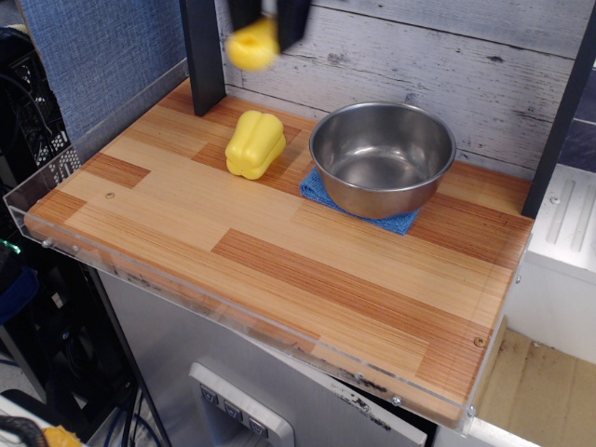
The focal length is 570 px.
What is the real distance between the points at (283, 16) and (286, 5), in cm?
0.7
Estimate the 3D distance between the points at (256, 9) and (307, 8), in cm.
3.5
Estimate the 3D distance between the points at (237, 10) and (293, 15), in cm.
3.9
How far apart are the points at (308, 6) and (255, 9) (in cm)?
3.6
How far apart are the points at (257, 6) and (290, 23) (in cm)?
4.0
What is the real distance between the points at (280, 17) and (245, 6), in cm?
3.0
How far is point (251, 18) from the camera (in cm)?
35.5
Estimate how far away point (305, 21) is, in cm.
34.8
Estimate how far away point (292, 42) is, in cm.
34.0
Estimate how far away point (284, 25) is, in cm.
33.1
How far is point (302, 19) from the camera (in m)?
0.348
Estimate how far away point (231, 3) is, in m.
0.341
